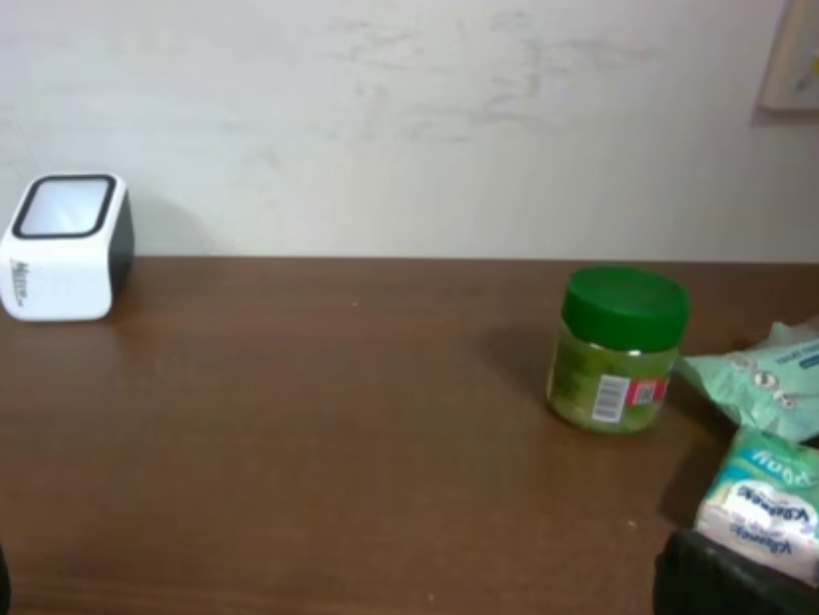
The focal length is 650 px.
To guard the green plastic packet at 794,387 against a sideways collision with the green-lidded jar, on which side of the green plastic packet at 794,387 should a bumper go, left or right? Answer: Left
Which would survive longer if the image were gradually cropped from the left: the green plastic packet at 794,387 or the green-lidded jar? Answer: The green plastic packet
